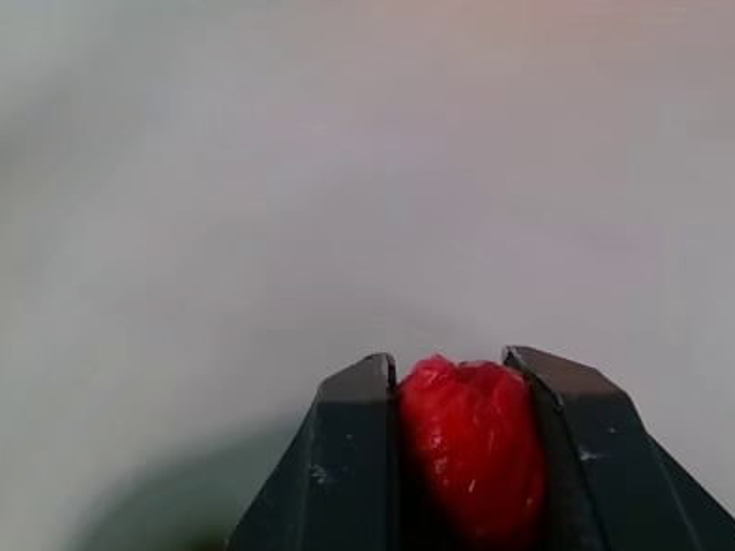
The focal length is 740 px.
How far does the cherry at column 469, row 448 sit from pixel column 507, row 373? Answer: 1.2 centimeters
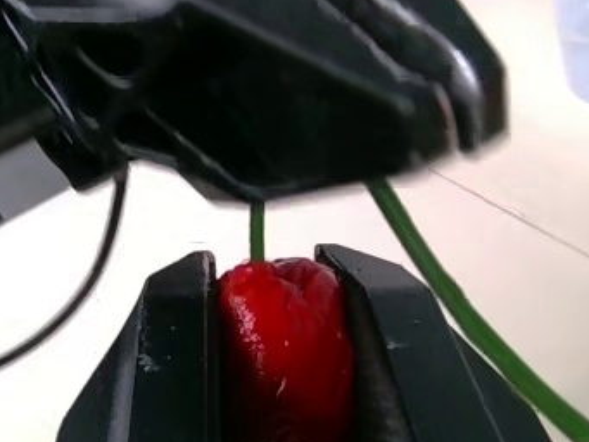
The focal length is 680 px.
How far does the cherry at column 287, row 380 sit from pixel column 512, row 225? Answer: 34.9 centimeters
